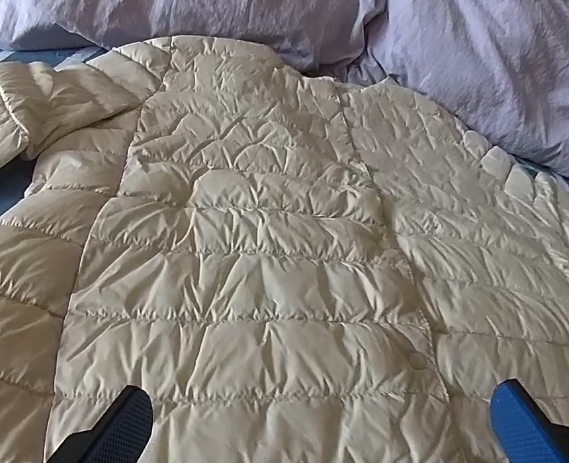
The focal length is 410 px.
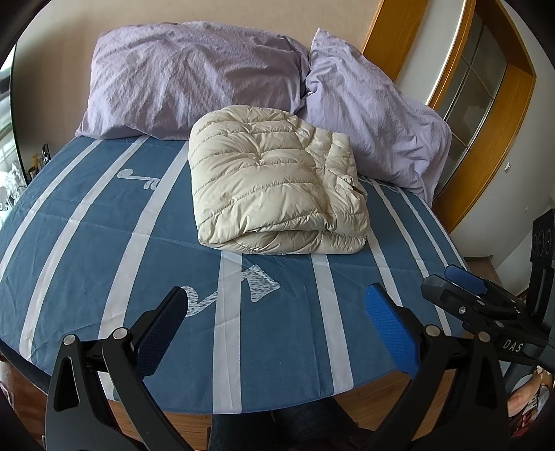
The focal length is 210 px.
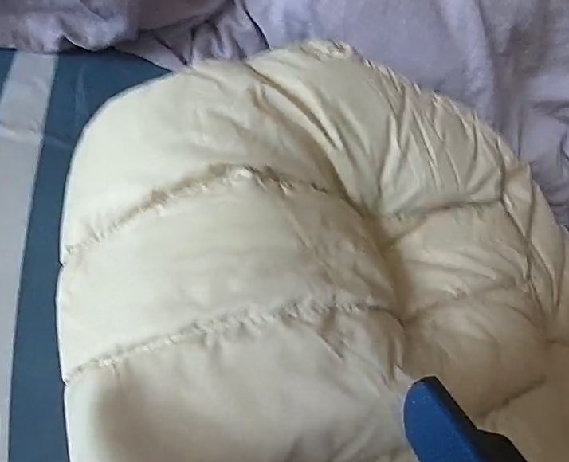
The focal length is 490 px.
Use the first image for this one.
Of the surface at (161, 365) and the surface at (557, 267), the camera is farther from the surface at (557, 267).
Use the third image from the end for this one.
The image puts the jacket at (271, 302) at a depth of 21.2cm.
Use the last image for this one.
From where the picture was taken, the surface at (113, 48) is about 31.8cm away.
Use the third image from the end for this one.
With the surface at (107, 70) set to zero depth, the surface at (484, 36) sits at 9.3cm.
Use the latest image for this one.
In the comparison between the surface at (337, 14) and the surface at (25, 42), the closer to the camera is the surface at (25, 42).
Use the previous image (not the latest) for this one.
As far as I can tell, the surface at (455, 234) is 127.4cm from the camera.
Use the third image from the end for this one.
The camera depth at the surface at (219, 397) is 17.0cm.
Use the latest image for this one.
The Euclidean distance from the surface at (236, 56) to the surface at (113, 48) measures 9.0cm.
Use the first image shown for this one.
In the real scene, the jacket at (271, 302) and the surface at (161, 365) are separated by 6.7cm, point to point.
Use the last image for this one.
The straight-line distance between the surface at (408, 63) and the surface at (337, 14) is 6.6cm.
